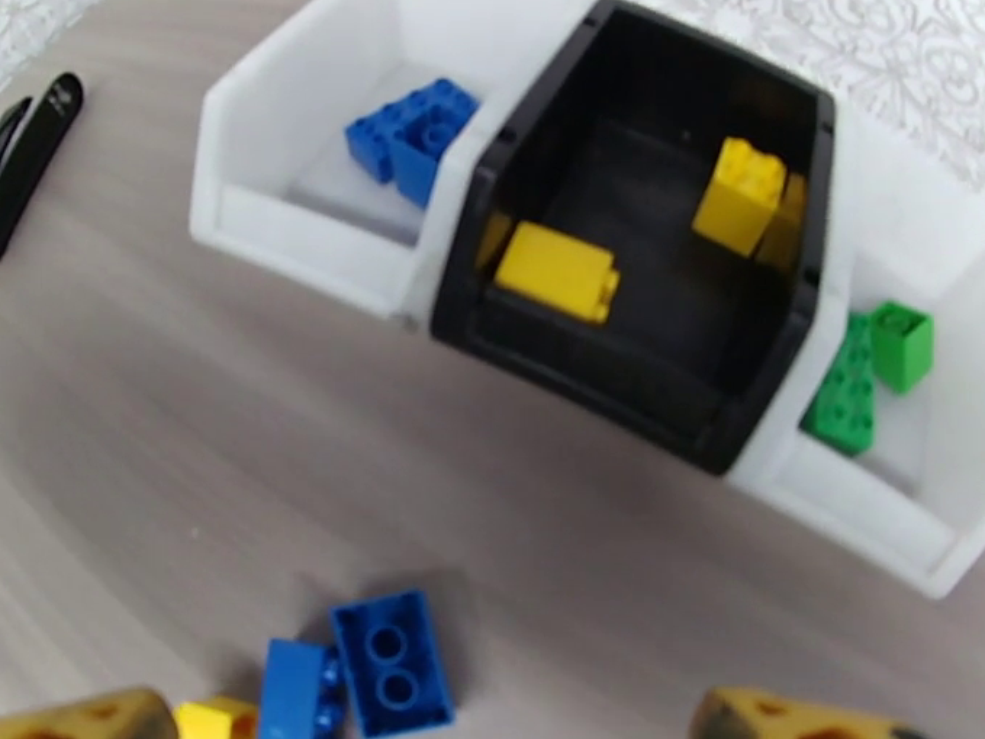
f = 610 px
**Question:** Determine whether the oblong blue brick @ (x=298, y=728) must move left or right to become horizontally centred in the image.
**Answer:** right

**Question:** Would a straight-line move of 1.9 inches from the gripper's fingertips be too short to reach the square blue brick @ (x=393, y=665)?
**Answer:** yes

